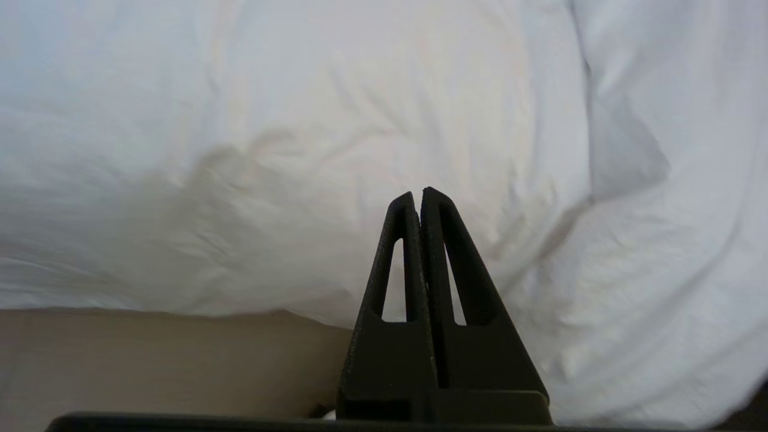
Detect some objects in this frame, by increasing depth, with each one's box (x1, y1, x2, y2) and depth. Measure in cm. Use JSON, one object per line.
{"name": "white pillow", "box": [0, 0, 589, 326], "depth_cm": 32.5}
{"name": "white blanket", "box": [0, 0, 768, 427], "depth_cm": 44.7}

